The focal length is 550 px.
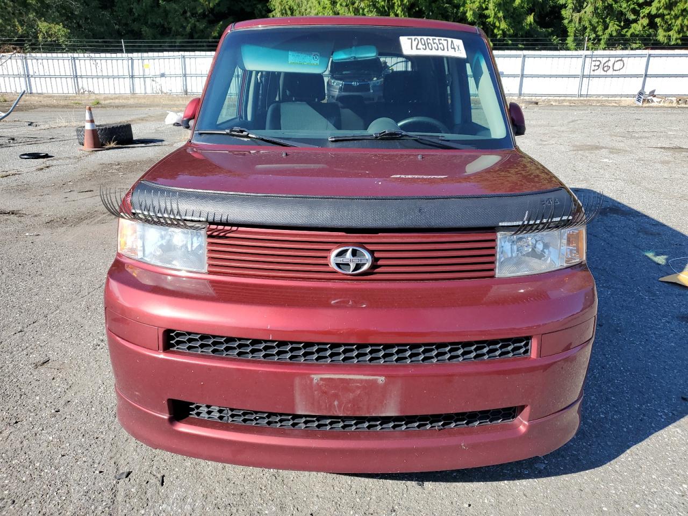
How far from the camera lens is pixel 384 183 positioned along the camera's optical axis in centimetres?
212

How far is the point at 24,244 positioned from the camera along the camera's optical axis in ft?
18.2

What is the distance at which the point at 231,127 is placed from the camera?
2.94 meters

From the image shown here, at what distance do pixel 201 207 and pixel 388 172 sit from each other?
2.51 ft

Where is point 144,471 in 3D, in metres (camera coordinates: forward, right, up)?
(2.45, -0.89, -0.95)

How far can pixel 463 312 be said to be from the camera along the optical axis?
1949 millimetres

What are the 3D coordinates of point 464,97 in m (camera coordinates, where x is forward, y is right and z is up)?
(3.24, 0.71, 0.95)

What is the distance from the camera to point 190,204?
6.74 feet

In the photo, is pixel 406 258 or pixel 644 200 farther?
pixel 644 200

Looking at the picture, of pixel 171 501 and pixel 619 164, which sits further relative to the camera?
pixel 619 164

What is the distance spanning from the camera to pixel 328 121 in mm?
2996

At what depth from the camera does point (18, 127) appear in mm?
15648

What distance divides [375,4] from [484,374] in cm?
3063

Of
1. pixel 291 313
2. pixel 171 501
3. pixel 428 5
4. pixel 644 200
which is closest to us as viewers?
pixel 291 313

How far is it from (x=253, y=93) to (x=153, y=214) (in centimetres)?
143

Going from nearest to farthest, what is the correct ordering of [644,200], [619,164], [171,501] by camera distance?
[171,501] < [644,200] < [619,164]

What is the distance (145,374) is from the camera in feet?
6.77

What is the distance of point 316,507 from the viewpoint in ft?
7.43

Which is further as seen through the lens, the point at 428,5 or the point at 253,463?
the point at 428,5

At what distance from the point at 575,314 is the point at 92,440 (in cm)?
225

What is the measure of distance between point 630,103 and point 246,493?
89.2 ft

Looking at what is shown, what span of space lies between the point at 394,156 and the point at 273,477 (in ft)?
5.06

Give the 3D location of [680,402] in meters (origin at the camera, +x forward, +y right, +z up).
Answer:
(2.99, 1.83, -0.79)
